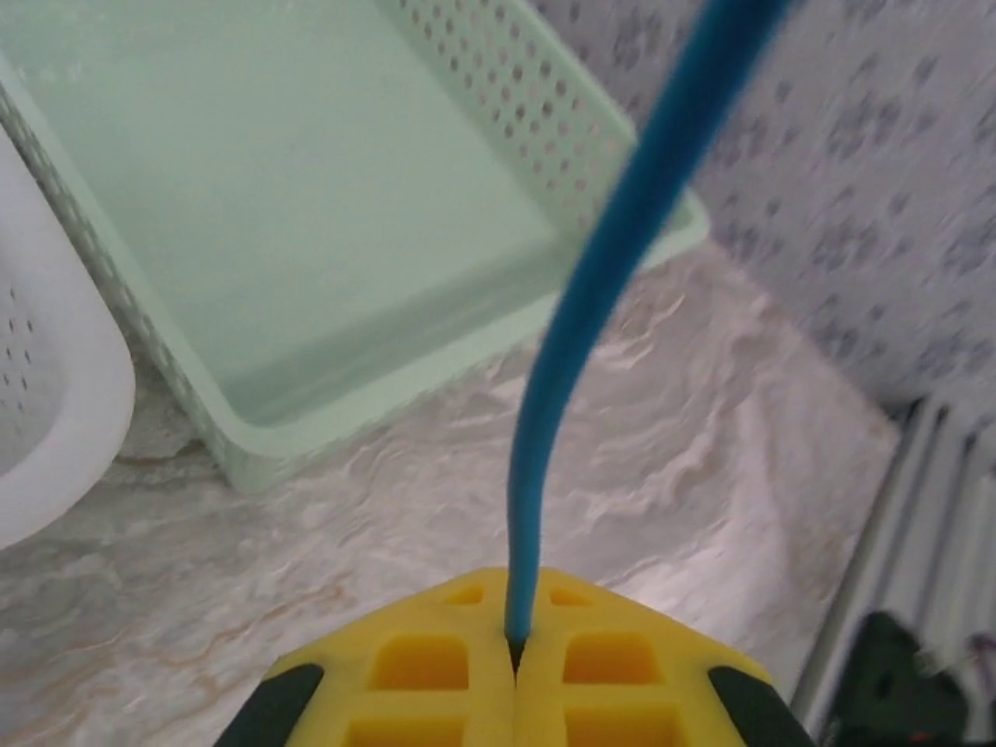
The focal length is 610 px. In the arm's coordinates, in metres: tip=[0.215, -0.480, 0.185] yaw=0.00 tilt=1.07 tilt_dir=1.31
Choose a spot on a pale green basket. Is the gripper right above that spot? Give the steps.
Pale green basket: at (313, 234)
Spot straight below the gripper: (327, 693)
Error right in the picture ~ -0.040 m
Error up in the picture ~ 0.204 m
Picture right, in the arm's axes = (cos(yaw), sin(yaw)) = (cos(0.00), sin(0.00)) = (1.000, 0.000)
Picture up, in the arm's axes = (-sin(yaw), cos(yaw)) = (0.000, 1.000)
Move = error right * picture right + error up * picture up = -0.040 * (1.000, 0.000) + 0.204 * (0.000, 1.000) = (-0.040, 0.204) m
New position = tip + move = (0.215, -0.480) + (-0.040, 0.204) = (0.175, -0.276) m
Length of the move = sqrt((-0.040)**2 + 0.204**2) = 0.208 m
Lined up (within 0.02 m)? 0.208 >= 0.02, so no
